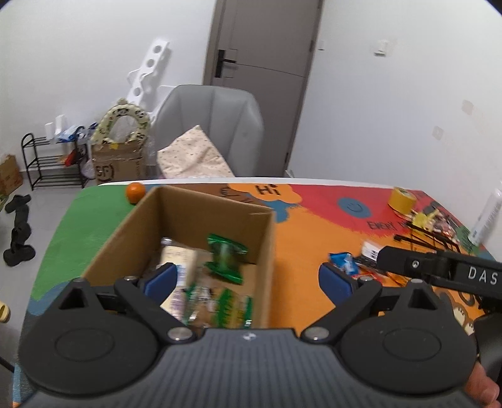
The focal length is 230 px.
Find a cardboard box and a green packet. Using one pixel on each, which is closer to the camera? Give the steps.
Cardboard box: pixel (115, 162), depth ≈ 147.8 cm
Green packet: pixel (227, 251), depth ≈ 29.9 cm
Depths: 29.9 < 147.8
Answer: green packet
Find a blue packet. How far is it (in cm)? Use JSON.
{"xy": [344, 260], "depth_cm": 34.7}
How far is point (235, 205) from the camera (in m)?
0.29
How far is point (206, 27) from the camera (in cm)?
136.6
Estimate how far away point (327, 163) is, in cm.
161.6
